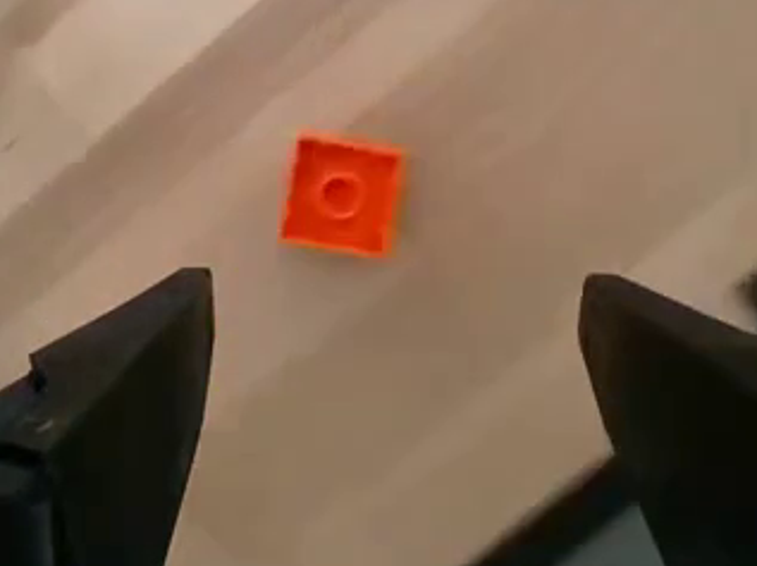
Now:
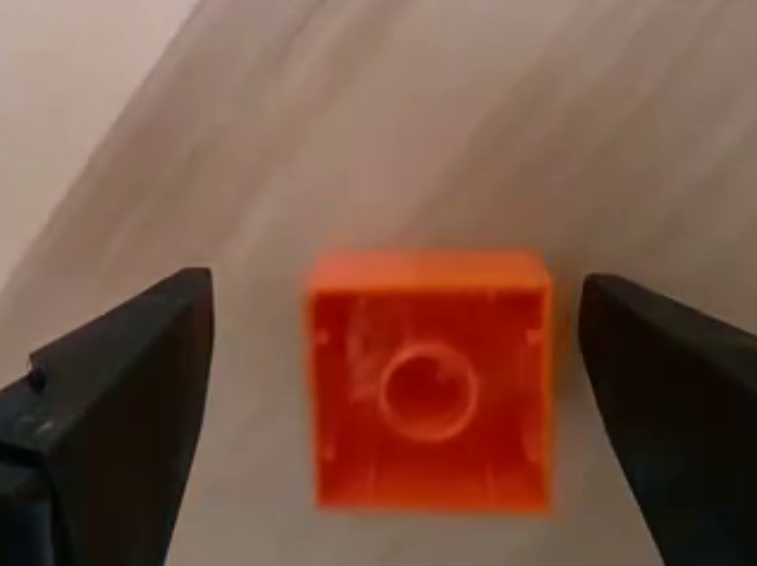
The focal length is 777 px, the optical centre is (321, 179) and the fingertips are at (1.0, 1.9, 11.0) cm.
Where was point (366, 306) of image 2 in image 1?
[320, 149]
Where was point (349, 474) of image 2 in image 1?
[297, 223]
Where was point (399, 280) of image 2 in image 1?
[340, 141]
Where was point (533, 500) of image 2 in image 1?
[375, 248]
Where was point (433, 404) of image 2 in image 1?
[342, 199]
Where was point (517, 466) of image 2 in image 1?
[372, 236]
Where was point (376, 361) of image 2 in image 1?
[321, 175]
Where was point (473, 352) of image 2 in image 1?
[365, 179]
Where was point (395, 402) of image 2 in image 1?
[325, 195]
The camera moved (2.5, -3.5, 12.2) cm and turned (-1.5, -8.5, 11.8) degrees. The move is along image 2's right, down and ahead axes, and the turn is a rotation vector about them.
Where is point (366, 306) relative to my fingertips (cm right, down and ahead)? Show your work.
Same point in image 1: (320, 149)
Lens distortion: small
Corrected for the turn = (320, 149) rotated by (1.5, 8.5, -11.8) degrees = (427, 117)
Disparity in y = 117 − 306 = -189 px
Pixels from centre = 117 − 179 = -62 px
Depth = (focal length × move down − pixels from centre × move ahead) ÷ disparity = (777 × (-3.5) − (-62) × 12.2) ÷ (-189) = (-2719.5 − (-756.4)) ÷ (-189) = -1963.1 ÷ (-189) = 10.4 cm
Right of the camera = (x − centre x) × depth ÷ focal length = (366 − 321) × 10.4 ÷ 777 = 0.6 cm
Down from the camera = (y − centre y) × depth ÷ focal length = (306 − 179) × 10.4 ÷ 777 = 1.7 cm
From the fingertips = (right, down, depth) − fingertips = (0.6, 1.7, 10.4) − (1.0, 1.9, 11.0) = (-0.4, -0.2, -0.6) cm
Would the fingertips close on that exact spot? yes
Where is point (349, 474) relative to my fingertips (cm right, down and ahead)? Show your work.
Same point in image 1: (297, 223)
Lens distortion: small
Corrected for the turn = (297, 223) rotated by (1.5, 8.5, -11.8) degrees = (419, 195)
Disparity in y = 195 − 474 = -279 px
Pixels from centre = 195 − 179 = 16 px
Depth = (focal length × move down − pixels from centre × move ahead) ÷ disparity = (777 × (-3.5) − 16 × 12.2) ÷ (-279) = (-2719.5 − 195.2) ÷ (-279) = -2914.7 ÷ (-279) = 10.4 cm
Right of the camera = (x − centre x) × depth ÷ focal length = (349 − 321) × 10.4 ÷ 777 = 0.4 cm
Down from the camera = (y − centre y) × depth ÷ focal length = (474 − 179) × 10.4 ÷ 777 = 3.9 cm
From the fingertips = (right, down, depth) − fingertips = (0.4, 3.9, 10.4) − (1.0, 1.9, 11.0) = (-0.6, 2.0, -0.6) cm
Would the fingertips close on that exact spot? no
